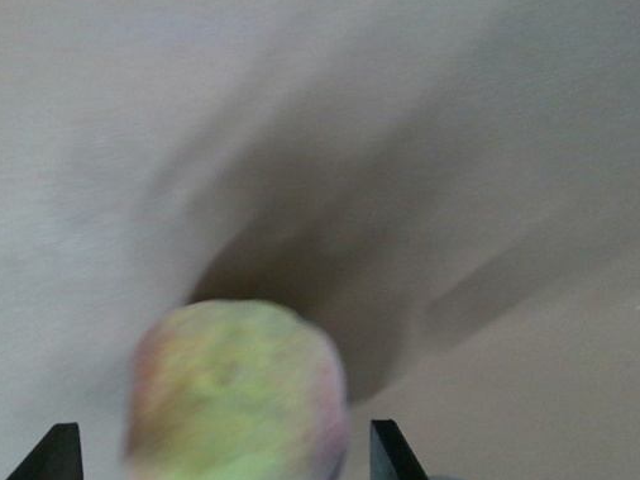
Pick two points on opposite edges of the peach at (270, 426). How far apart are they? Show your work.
Physical span ≈ 6.6 cm
Edges: (129, 426), (347, 426)
Span in the image = 347 − 129 = 218 px
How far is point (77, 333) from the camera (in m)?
0.195
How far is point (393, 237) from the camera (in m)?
0.163
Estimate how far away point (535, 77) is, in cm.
13.9
